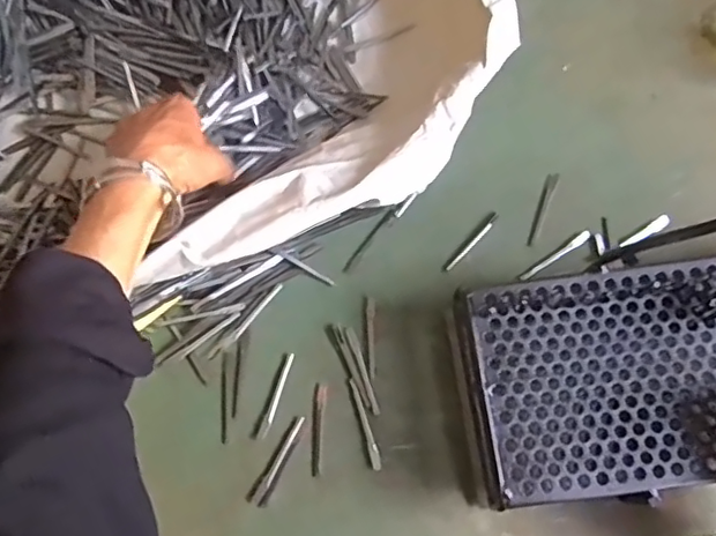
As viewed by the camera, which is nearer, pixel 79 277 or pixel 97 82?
pixel 79 277

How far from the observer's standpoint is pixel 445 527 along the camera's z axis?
46.0 cm

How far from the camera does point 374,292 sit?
1.676 feet

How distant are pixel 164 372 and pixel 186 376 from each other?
17 millimetres

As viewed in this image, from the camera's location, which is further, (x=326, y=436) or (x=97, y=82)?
(x=97, y=82)

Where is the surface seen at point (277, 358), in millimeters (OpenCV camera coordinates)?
(-62, 70, 498)

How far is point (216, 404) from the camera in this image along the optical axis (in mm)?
488

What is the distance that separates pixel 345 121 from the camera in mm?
542

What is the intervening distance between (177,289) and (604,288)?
312 mm

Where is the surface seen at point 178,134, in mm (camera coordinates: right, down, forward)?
(-121, -90, 436)

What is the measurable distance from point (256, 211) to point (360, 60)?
19.7 centimetres

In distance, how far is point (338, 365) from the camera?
19.44 inches

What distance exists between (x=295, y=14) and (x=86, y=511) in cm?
46.2

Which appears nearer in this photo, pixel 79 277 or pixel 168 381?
pixel 79 277

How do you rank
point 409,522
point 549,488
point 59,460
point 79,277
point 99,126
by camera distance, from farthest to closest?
point 99,126, point 409,522, point 549,488, point 79,277, point 59,460

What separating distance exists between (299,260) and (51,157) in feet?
0.77

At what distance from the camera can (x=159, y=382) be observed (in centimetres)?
49.2

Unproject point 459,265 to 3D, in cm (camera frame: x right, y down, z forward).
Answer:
(7.9, -0.2, 50.8)

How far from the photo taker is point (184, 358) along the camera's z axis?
0.50 meters

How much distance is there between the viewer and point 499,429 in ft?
1.36

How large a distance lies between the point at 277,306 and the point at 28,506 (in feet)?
0.93

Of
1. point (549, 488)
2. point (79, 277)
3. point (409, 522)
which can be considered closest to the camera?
point (79, 277)

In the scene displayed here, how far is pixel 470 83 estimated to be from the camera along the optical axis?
0.49 meters
